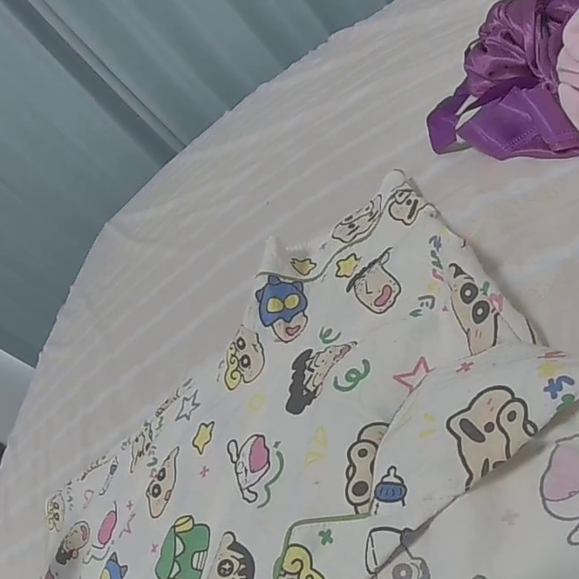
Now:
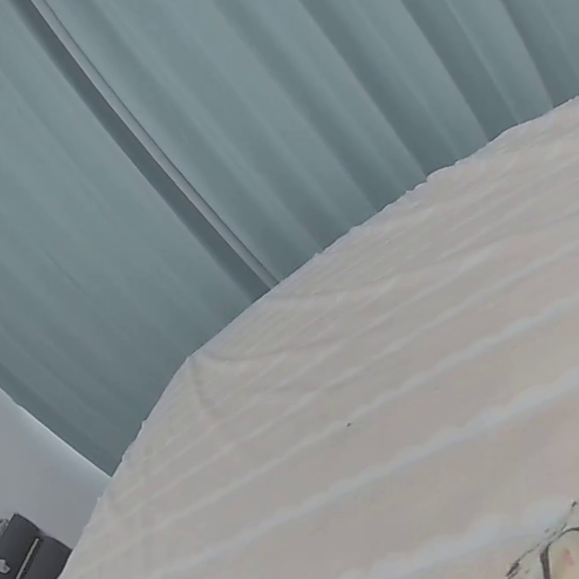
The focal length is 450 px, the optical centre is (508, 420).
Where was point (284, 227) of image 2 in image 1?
[193, 91]
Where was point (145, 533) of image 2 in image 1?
[102, 336]
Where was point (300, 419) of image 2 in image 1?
[230, 214]
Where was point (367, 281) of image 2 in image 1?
[277, 122]
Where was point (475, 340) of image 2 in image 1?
[353, 139]
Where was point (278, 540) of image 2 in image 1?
[222, 274]
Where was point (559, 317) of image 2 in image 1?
[404, 119]
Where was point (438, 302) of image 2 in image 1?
[331, 124]
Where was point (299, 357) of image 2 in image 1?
[224, 182]
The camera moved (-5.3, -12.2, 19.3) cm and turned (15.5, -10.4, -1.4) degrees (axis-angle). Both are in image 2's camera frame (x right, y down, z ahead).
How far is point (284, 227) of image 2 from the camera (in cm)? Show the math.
In image 1: (193, 91)
Lens distortion: too large to triangulate
Depth by eye ≈ 122.7 cm
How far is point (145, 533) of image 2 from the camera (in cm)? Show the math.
In image 1: (102, 336)
Lens distortion: too large to triangulate
Depth by eye ≈ 46.7 cm
